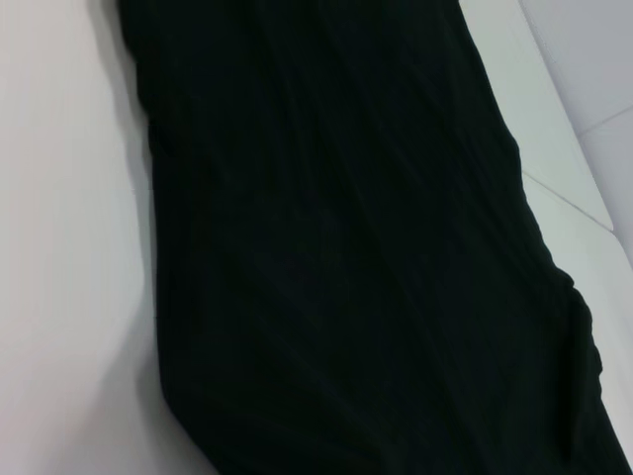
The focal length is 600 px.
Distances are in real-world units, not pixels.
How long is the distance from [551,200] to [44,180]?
63.4 centimetres

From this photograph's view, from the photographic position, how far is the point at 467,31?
2.268 feet

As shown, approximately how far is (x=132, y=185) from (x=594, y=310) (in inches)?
22.85

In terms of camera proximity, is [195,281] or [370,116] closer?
[195,281]

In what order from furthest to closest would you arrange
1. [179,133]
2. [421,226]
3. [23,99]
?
[421,226], [179,133], [23,99]

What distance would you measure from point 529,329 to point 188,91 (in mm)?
337

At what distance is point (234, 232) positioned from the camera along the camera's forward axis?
26.6cm

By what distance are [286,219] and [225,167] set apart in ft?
0.142

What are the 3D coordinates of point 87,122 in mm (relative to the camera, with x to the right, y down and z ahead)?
(-86, -46, 236)

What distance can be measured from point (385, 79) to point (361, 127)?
0.278 feet

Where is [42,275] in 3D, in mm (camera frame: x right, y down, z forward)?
(-86, 11, 196)

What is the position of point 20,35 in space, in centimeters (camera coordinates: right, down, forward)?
(-10.9, -7.8, 22.9)

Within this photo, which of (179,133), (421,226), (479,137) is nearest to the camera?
(179,133)

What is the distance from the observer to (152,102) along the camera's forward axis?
266 millimetres

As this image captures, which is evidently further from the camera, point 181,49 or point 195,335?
point 181,49

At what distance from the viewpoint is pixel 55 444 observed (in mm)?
177

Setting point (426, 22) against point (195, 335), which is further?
point (426, 22)

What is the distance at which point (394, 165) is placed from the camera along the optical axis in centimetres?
41.6

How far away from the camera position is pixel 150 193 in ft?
0.805

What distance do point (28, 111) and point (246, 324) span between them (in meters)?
0.114

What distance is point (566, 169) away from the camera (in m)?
0.843

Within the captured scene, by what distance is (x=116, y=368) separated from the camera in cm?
20.1

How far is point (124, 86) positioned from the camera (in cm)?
26.0
